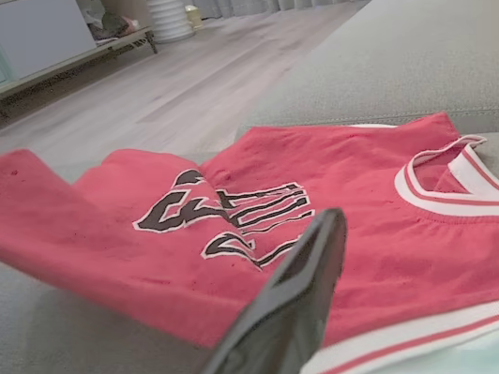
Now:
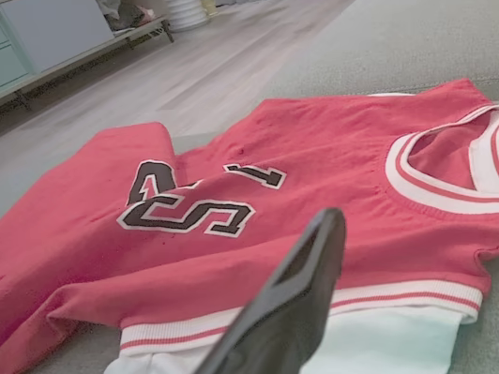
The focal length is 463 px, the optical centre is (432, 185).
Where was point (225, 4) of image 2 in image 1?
[211, 17]
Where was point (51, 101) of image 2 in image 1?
[28, 108]
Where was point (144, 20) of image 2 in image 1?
[128, 30]
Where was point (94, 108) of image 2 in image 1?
[72, 117]
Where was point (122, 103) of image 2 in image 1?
[101, 113]
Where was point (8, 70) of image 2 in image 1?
out of view
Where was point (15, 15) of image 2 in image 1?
out of view
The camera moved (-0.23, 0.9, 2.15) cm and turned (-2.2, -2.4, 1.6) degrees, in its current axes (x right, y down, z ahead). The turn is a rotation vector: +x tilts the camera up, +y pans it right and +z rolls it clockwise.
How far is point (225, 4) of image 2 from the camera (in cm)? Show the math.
In image 1: (211, 17)
Lens distortion: small
Corrected for the turn = (211, 17) rotated by (2.2, 2.4, -1.6) degrees = (227, 6)
Shift in x = 227 − 225 = 2 px, too small to triangulate
Depth ≈ 386.0 cm
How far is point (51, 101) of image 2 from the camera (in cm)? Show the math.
In image 1: (28, 108)
Lens distortion: too large to triangulate
Depth ≈ 221.1 cm
